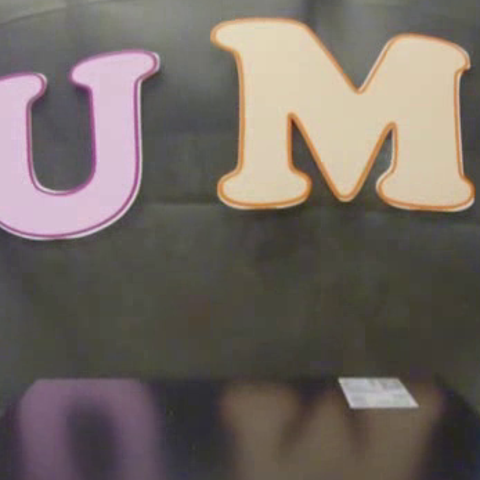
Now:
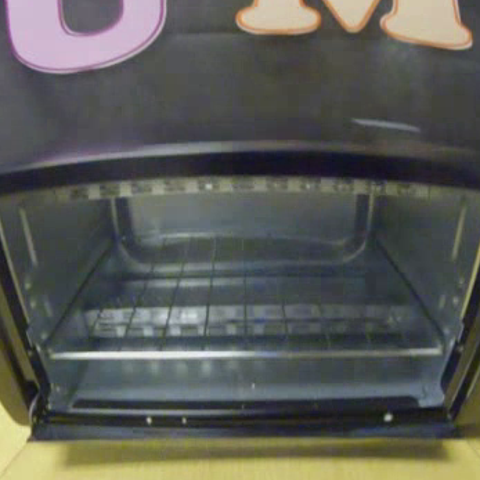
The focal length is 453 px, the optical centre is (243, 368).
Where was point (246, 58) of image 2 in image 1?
[227, 237]
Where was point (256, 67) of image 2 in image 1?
[238, 248]
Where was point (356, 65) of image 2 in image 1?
[345, 242]
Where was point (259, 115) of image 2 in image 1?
[239, 304]
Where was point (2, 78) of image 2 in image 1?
out of view
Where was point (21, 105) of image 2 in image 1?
out of view
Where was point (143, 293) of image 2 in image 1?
out of view
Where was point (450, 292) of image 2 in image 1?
out of view
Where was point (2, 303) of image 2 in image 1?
out of view
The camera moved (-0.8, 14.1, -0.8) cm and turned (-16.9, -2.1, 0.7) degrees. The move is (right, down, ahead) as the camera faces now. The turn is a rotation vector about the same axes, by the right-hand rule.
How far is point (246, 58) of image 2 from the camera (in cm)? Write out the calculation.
Match in image 1: (227, 237)
Lens distortion: too large to triangulate
Depth ≈ 46.9 cm
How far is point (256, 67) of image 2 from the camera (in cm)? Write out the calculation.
Match in image 1: (238, 248)
Lens distortion: too large to triangulate
Depth ≈ 47.8 cm
